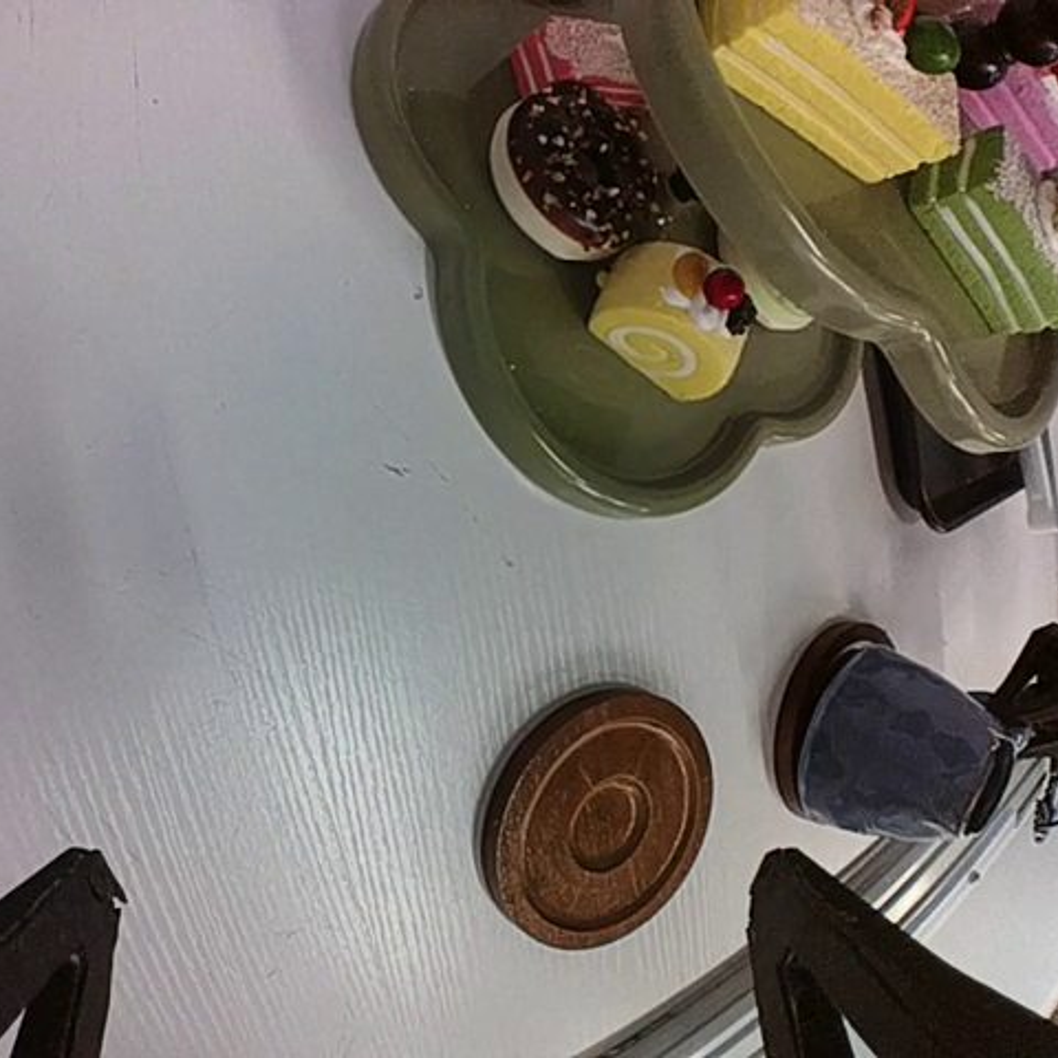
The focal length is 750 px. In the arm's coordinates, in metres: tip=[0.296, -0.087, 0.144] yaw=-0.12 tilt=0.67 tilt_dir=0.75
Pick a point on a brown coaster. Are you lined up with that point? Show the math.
Brown coaster: pixel (602, 799)
Spot straight below the gripper: (227, 710)
Error right in the picture ≈ 0.142 m
Error up in the picture ≈ -0.047 m
Picture right, in the arm's axes = (cos(yaw), sin(yaw)) = (cos(-0.12), sin(-0.12)) = (0.993, -0.120)
Picture up, in the arm's axes = (-sin(yaw), cos(yaw)) = (0.120, 0.993)
Move = error right * picture right + error up * picture up = 0.142 * (0.993, -0.120) + (-0.047) * (0.120, 0.993) = (0.135, -0.064) m
Goal = tip + move = (0.296, -0.087) + (0.135, -0.064) = (0.431, -0.151) m
Length of the move = sqrt(0.135^2 + (-0.064)^2) = 0.149 m
Lined up (within 0.02 m)? 0.149 >= 0.02, so no
